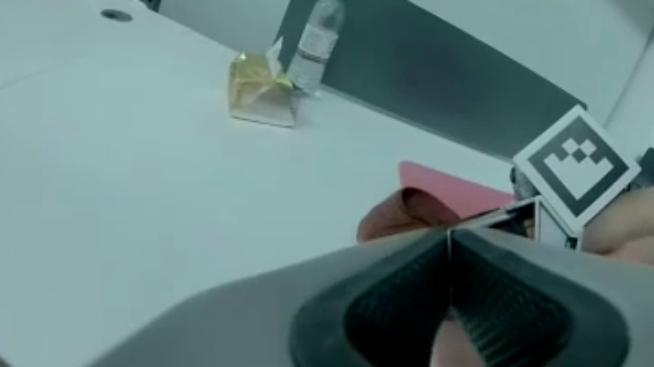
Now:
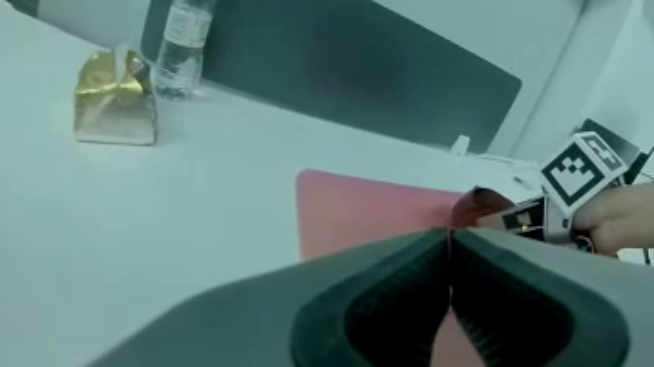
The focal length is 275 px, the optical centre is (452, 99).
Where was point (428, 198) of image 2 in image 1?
[498, 196]
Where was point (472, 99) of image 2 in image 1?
[538, 118]
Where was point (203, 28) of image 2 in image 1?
[331, 44]
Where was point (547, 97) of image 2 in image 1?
[613, 122]
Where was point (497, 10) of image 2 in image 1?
[566, 38]
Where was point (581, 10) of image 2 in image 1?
[649, 39]
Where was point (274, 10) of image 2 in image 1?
[384, 34]
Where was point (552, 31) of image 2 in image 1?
[618, 60]
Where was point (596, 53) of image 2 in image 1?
out of view
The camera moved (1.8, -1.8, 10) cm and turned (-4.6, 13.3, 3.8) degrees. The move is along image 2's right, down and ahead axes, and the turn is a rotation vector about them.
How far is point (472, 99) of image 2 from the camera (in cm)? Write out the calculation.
In image 1: (538, 118)
Lens distortion: small
Corrected for the turn = (538, 118) rotated by (4.6, -13.3, -3.8) degrees = (472, 92)
Parallax in y = 92 - 99 = -7 px, too small to triangulate
Estimated depth ≈ 67.2 cm
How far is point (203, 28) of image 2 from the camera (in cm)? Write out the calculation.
In image 1: (331, 44)
Lens distortion: too large to triangulate
Estimated depth ≈ 30.7 cm
